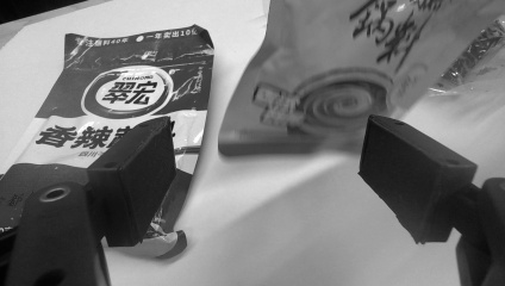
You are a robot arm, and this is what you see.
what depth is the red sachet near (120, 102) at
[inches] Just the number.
9.0

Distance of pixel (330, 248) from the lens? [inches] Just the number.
6.2

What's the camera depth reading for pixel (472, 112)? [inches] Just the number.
8.7

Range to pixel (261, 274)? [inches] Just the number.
5.9

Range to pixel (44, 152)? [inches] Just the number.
7.5

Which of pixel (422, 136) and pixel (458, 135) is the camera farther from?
pixel (458, 135)

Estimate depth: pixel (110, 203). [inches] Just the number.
2.8

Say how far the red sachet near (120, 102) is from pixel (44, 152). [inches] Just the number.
2.7

